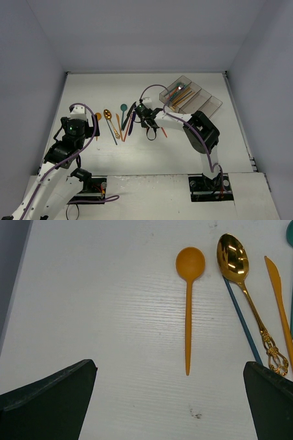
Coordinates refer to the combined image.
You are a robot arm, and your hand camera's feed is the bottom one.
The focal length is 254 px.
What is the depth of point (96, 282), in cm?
36.9
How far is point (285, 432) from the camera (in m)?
0.09
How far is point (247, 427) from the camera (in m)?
0.32
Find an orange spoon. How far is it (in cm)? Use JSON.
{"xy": [189, 301], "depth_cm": 35.2}
